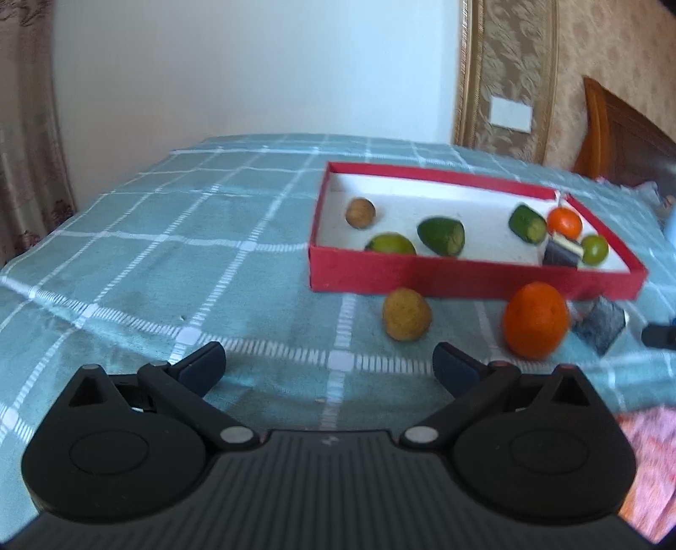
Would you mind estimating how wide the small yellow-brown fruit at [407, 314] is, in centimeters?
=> 2.6cm.
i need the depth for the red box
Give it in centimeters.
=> 18.5cm.
